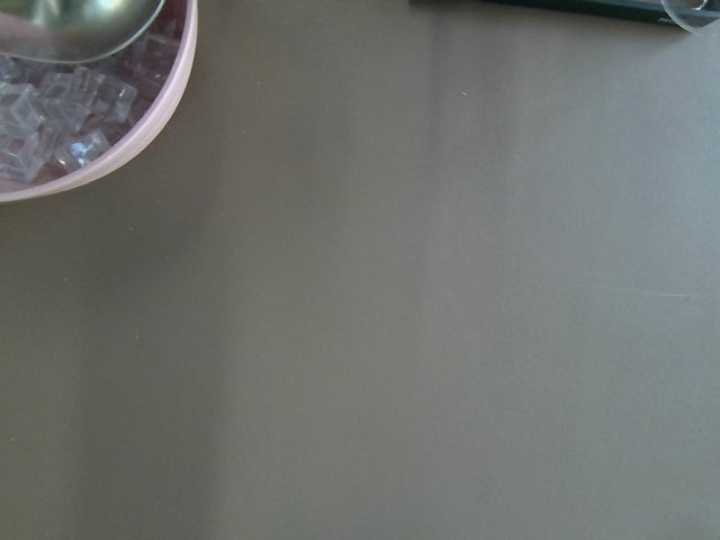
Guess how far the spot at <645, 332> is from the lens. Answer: That's 36 cm.
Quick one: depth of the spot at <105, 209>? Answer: Looks like 34 cm.
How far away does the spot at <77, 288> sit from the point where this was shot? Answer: Depth: 34 cm.
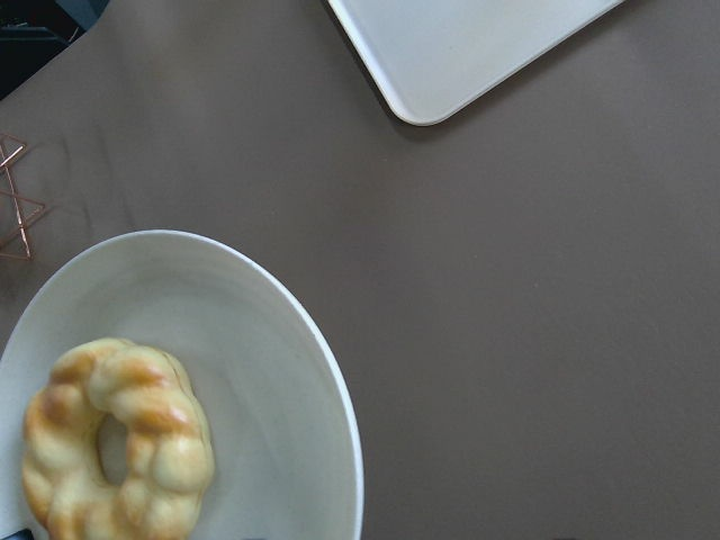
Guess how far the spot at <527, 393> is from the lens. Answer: That's 37 cm.
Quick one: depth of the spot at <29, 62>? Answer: Looks like 62 cm.
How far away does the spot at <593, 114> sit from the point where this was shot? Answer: Depth: 38 cm.
